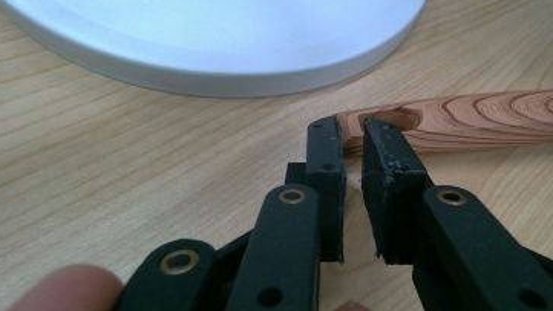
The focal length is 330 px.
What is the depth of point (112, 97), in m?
0.111
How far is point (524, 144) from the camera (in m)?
0.123
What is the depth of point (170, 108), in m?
0.113
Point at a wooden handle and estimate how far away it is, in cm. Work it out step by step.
Location: (471, 121)
Edge pixels: (481, 95), (486, 147)
Size in pixels = √((486 − 481)² + (147 − 95)²) = 52 px
Real size ≈ 1.9 cm
Depth = focal length × real size / size in pixels = 330 × 1.9 / 52 = 12.1 cm
